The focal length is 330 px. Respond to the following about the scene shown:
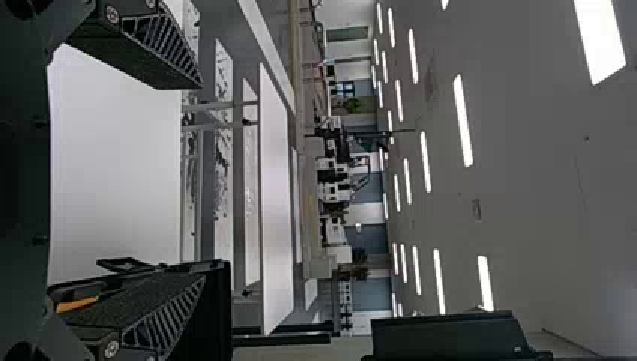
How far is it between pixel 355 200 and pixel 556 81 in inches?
304.08

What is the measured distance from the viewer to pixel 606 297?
7.102ft

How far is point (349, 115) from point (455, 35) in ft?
16.29

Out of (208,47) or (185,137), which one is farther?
(208,47)

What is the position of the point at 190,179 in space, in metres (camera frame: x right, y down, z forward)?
(-0.885, 0.005, 2.159)

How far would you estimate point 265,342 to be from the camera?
2.26m

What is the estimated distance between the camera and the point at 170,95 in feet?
2.30

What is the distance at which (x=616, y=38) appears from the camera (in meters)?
1.98

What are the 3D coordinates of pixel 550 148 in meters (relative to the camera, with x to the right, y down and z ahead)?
(1.870, -0.254, 2.667)

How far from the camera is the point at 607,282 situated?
7.054ft

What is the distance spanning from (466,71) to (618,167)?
8.773 ft

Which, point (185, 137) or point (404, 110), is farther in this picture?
point (404, 110)

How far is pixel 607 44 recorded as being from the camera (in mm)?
2043

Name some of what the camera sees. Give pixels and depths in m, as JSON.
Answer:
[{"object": "black toolbox", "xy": [218, 313], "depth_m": 0.566}]

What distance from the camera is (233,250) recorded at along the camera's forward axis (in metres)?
2.97

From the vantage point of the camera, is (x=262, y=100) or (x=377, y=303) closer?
(x=262, y=100)

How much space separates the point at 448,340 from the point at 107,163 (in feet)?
5.37

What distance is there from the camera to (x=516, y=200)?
3257 mm
